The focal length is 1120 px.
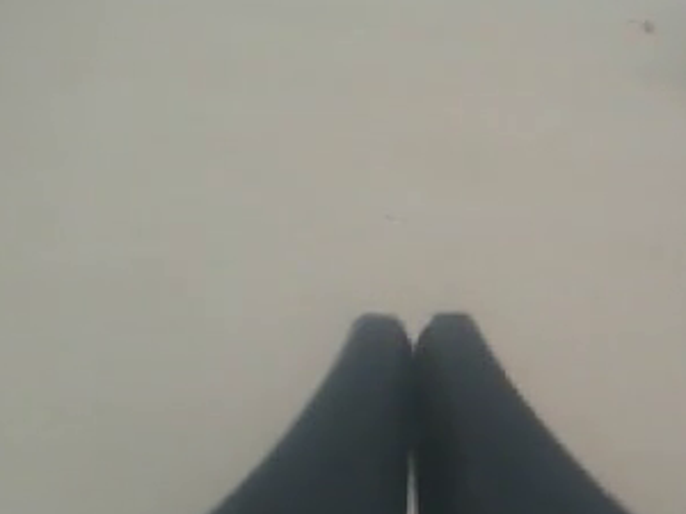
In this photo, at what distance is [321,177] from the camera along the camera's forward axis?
1.463 feet

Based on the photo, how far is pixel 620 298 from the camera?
40.7 centimetres

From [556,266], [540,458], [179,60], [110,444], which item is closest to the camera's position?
[540,458]

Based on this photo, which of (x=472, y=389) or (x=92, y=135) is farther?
(x=92, y=135)

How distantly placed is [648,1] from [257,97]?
24.5 centimetres

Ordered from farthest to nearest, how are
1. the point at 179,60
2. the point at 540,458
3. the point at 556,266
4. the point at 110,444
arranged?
the point at 179,60
the point at 556,266
the point at 110,444
the point at 540,458

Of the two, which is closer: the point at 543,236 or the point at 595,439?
the point at 595,439

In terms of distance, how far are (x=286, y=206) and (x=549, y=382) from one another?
121 mm

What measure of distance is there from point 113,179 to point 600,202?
192 mm

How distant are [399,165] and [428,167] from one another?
0.012 metres

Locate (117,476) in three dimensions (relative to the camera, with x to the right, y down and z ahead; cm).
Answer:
(-6.2, 6.0, 33.1)

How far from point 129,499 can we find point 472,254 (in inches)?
6.12

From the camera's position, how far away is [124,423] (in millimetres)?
345

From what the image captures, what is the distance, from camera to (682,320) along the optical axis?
0.402 m

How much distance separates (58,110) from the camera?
46.2 centimetres

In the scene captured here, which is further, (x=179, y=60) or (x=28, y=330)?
(x=179, y=60)

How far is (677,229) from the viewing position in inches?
17.43

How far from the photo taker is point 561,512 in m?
0.077

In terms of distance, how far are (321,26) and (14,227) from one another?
19.6 cm

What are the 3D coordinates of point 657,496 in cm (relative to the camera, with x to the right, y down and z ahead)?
(9.4, 7.1, 34.1)

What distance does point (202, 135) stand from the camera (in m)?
0.460

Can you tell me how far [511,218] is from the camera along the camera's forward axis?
43.7cm

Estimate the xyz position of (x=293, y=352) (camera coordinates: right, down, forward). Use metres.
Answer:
(-0.016, 0.031, 0.372)
